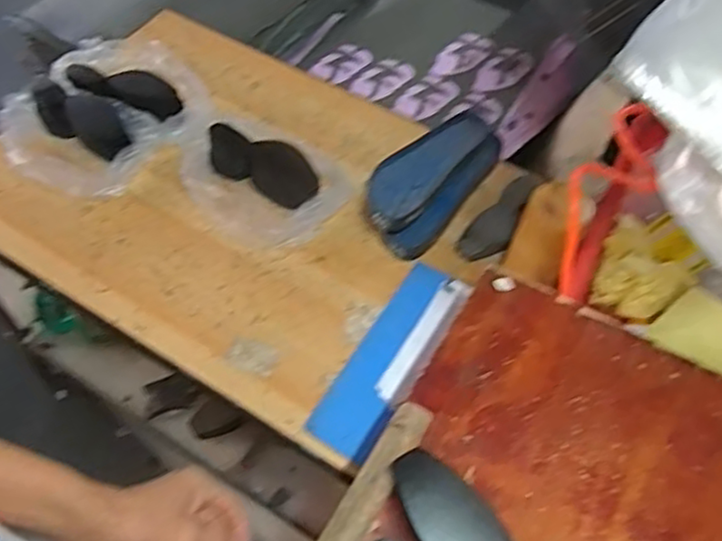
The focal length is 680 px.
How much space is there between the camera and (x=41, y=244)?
41.06 inches

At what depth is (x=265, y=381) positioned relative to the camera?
0.928m

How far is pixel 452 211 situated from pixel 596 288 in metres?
0.247

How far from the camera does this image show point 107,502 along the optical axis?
49.7 centimetres

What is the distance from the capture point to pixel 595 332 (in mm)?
760

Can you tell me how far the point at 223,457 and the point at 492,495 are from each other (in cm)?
83.1

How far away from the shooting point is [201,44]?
130.4 centimetres

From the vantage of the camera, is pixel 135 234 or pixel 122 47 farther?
pixel 122 47

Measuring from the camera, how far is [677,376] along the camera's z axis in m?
0.730

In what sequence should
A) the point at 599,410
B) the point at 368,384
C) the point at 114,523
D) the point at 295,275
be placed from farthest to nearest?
the point at 295,275
the point at 368,384
the point at 599,410
the point at 114,523

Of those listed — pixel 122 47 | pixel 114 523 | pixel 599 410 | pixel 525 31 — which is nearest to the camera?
pixel 114 523

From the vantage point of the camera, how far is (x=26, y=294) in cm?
145.5

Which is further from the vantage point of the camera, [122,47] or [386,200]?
[122,47]

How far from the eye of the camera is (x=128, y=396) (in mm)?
1386

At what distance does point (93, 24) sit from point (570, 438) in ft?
5.650

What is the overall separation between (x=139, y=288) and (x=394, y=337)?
38.1 cm

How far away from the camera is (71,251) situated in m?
1.039

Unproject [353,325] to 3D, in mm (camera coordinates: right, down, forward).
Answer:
(-13, 79, 983)

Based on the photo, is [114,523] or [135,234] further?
[135,234]

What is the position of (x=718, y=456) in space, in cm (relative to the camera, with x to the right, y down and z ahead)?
(34.9, 18.2, 68.4)

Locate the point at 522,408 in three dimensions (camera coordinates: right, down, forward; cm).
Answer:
(16.2, 13.9, 69.7)

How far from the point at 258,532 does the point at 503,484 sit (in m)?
0.787

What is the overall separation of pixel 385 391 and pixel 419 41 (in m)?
1.393
